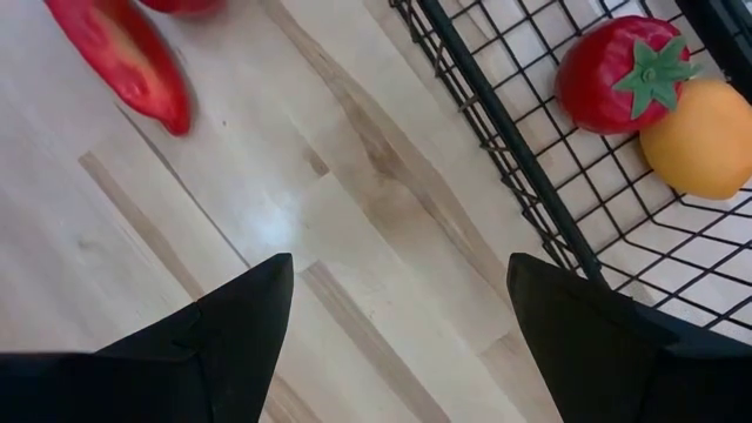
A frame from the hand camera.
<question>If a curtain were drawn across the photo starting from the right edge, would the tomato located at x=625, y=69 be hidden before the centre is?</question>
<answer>Yes</answer>
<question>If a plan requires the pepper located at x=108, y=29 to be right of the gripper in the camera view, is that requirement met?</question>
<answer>No</answer>
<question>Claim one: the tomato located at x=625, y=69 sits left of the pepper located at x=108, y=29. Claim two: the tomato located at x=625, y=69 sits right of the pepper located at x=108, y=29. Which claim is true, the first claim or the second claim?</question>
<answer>The second claim</answer>
